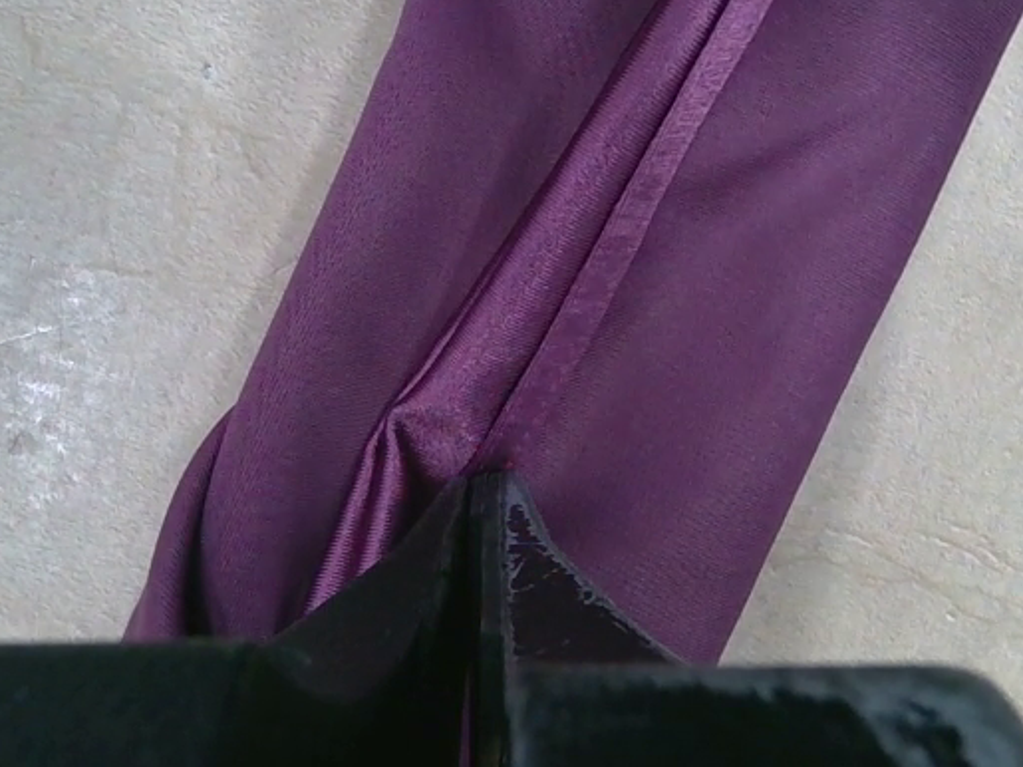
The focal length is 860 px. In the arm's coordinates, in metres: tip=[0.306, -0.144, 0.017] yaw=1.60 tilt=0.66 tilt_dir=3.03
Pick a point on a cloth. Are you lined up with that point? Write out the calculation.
Cloth: pixel (696, 48)
Spot straight below the gripper: (483, 477)
Error right in the image ≈ 0.036 m
Error up in the image ≈ 0.076 m
Image right, in the arm's axes = (cos(yaw), sin(yaw)) = (cos(1.60), sin(1.60)) = (-0.029, 1.000)
Image up, in the arm's axes = (-sin(yaw), cos(yaw)) = (-1.000, -0.029)
Move = error right * image right + error up * image up = 0.036 * (-0.029, 1.000) + 0.076 * (-1.000, -0.029) = (-0.077, 0.034) m
Goal = tip + move = (0.306, -0.144) + (-0.077, 0.034) = (0.229, -0.110) m
Length of the move = sqrt((-0.077)^2 + 0.034^2) = 0.084 m
Lined up (within 0.02 m)? 0.084 >= 0.02, so no
